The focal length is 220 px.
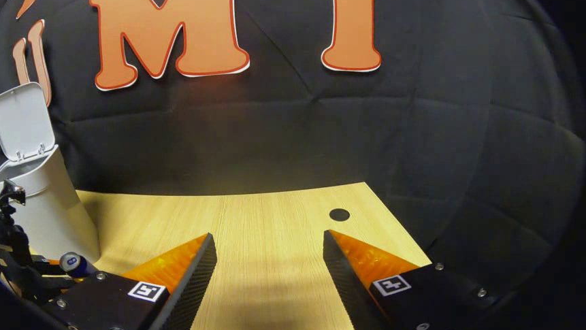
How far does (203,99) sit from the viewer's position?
466 millimetres

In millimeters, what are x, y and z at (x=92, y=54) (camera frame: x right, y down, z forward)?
(-492, -302, 304)

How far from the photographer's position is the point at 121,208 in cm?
55.0

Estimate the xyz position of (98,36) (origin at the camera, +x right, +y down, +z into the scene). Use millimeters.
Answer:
(-467, -348, 280)

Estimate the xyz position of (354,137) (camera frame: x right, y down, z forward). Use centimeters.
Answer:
(18.4, -8.9, 62.6)

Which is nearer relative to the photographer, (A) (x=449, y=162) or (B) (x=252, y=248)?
(B) (x=252, y=248)

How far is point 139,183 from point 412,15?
3.374 ft

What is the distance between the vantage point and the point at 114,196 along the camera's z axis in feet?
1.94

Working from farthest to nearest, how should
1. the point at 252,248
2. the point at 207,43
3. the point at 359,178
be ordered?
the point at 359,178 → the point at 252,248 → the point at 207,43

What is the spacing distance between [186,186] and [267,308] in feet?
1.50

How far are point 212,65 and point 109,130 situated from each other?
0.36m

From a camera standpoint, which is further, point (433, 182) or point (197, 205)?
point (433, 182)

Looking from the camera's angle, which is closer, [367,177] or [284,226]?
[284,226]

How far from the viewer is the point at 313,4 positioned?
381 millimetres

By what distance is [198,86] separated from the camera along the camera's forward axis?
44.3 cm

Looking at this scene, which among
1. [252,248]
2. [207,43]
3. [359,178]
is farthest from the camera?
[359,178]

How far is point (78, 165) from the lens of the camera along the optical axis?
471 mm

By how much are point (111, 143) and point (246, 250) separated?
504 millimetres

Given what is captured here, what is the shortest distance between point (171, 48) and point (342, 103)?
455 mm

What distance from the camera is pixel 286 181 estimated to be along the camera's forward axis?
2.207 ft

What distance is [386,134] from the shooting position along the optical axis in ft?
2.12

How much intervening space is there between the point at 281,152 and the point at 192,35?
16.28 inches

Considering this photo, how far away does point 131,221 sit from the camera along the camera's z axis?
1.683 ft
